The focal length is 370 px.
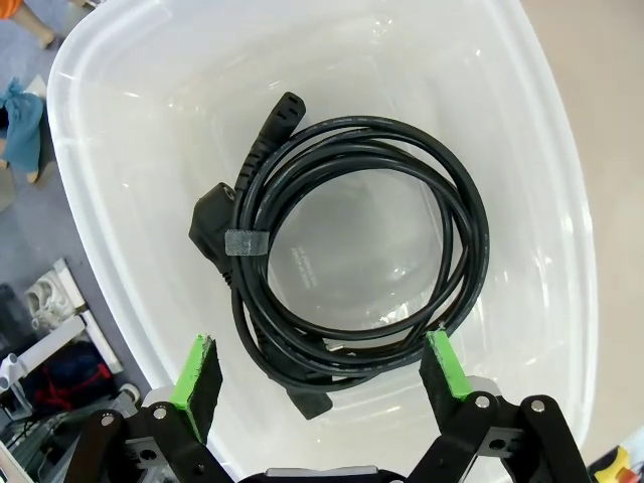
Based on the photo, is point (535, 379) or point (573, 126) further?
point (535, 379)

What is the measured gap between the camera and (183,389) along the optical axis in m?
0.11

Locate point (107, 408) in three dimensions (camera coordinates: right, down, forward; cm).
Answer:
(-79.2, 58.9, 110.1)

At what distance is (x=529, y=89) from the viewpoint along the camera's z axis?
4.95 inches

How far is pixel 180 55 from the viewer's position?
0.18 meters

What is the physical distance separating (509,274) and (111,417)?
10.38 inches

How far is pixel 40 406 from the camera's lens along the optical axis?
1.13 meters

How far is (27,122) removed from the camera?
37.07 inches

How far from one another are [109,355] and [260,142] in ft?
4.51

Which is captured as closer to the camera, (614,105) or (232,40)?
(232,40)

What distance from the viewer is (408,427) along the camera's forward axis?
28.8cm

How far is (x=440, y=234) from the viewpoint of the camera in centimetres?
24.2

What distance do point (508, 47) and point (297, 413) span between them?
279 millimetres

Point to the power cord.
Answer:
(478, 218)

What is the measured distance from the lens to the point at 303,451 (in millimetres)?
289

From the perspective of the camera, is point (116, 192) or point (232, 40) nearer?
point (116, 192)

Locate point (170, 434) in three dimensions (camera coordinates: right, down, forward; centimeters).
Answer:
(-4.1, 5.1, 8.5)

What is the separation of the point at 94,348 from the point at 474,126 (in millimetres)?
1469

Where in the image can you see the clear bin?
[548, 152]
